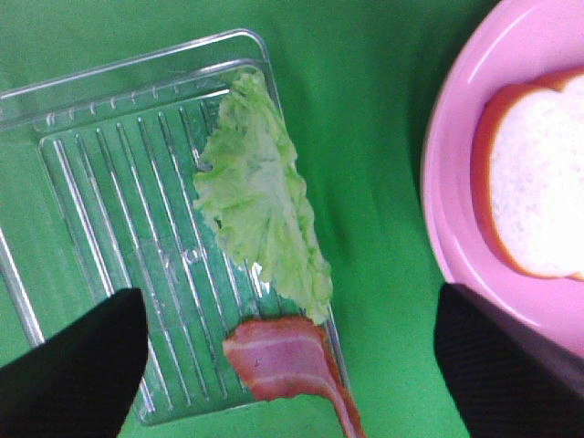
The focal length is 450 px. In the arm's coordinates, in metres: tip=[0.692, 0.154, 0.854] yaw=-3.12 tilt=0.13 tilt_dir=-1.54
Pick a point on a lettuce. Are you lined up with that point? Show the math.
Lettuce: pixel (252, 201)
Spot straight below the gripper: (286, 217)
Error right in the picture ≈ -0.018 m
Error up in the picture ≈ 0.003 m
Picture right, in the arm's axes = (cos(yaw), sin(yaw)) = (cos(-3.12), sin(-3.12)) = (-1.000, -0.022)
Picture up, in the arm's axes = (-sin(yaw), cos(yaw)) = (0.022, -1.000)
Move = error right × picture right + error up × picture up = -0.018 × (-1.000, -0.022) + 0.003 × (0.022, -1.000) = (0.018, -0.003) m
Goal = tip + move = (0.692, 0.154) + (0.018, -0.003) = (0.710, 0.151) m
Distance to move = √(0.018² + (-0.003)²) = 0.018 m
Lined up (within 0.02 m)? 0.018 < 0.02, so yes
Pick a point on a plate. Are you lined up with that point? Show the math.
Plate: pixel (527, 38)
Spot straight below the gripper: (286, 217)
Error right in the picture ≈ 0.112 m
Error up in the picture ≈ 0.085 m
Picture right, in the arm's axes = (cos(yaw), sin(yaw)) = (cos(-3.12), sin(-3.12)) = (-1.000, -0.022)
Picture up, in the arm's axes = (-sin(yaw), cos(yaw)) = (0.022, -1.000)
Move = error right × picture right + error up × picture up = 0.112 × (-1.000, -0.022) + 0.085 × (0.022, -1.000) = (-0.110, -0.087) m
Goal = tip + move = (0.692, 0.154) + (-0.110, -0.087) = (0.582, 0.067) m
Distance to move = √((-0.110)² + (-0.087)²) = 0.140 m
Lined up (within 0.02 m)? 0.140 ≥ 0.02, so no
